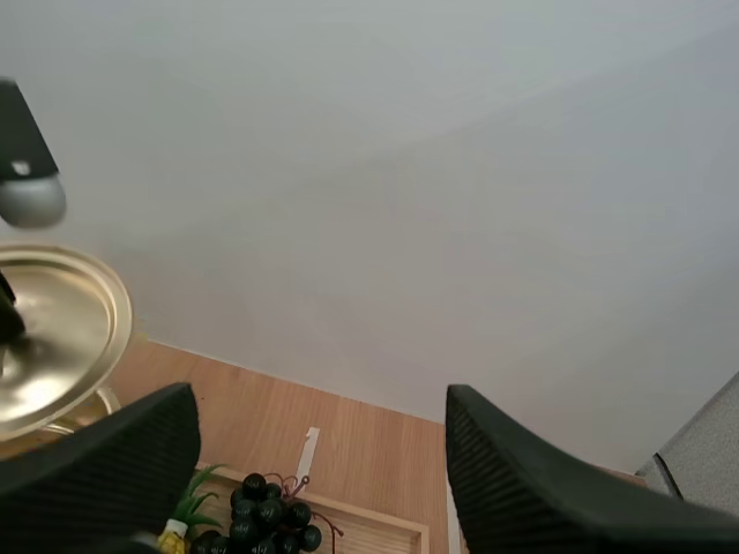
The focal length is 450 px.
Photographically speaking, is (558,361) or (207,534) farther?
(558,361)

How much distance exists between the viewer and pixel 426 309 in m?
0.475

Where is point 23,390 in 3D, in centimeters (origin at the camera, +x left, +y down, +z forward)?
(23.7, 7.4, 30.1)

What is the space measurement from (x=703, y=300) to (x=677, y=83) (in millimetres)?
216

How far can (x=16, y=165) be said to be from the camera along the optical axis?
211 mm

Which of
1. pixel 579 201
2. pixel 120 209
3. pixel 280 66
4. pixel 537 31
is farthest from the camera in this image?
pixel 120 209

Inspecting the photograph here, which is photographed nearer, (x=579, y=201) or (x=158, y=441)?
(x=158, y=441)

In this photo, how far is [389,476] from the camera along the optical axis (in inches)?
19.10

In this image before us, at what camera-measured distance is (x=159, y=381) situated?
1.652 ft

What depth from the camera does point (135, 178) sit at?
1.406 ft

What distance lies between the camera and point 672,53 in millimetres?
325

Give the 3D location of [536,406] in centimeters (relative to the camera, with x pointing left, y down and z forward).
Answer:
(-19.7, 15.1, 53.6)

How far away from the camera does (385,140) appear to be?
38.2 cm

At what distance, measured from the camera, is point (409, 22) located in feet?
1.088

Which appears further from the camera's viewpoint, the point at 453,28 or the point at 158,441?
the point at 453,28

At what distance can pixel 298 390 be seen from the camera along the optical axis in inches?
21.54

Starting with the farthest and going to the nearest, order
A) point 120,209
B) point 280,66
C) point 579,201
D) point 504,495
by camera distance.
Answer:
point 120,209 → point 579,201 → point 280,66 → point 504,495

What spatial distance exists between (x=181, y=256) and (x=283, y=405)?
8.04 inches

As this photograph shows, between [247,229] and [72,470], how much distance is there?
1.284ft

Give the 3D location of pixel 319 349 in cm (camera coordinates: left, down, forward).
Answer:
(6.2, 7.9, 52.2)

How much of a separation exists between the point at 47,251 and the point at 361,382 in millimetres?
345

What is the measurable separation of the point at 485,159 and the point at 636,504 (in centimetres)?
35.5

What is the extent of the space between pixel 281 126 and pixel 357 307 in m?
0.200
